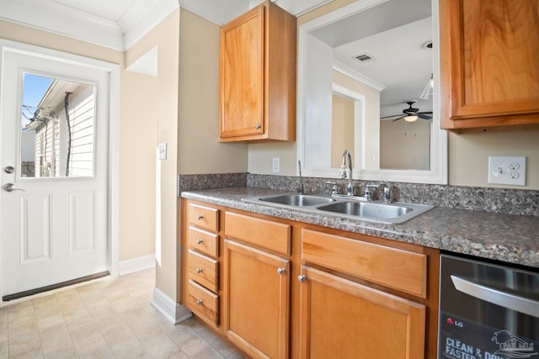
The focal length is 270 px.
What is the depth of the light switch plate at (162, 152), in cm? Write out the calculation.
Edge pixels: (161, 142), (161, 160)
Physical size ≈ 13.4 cm
Apparent size = 160 - 142 = 18 px
Distance from the camera = focal length * physical size / apparent size = 270 * 13.4 / 18 = 201.0 cm
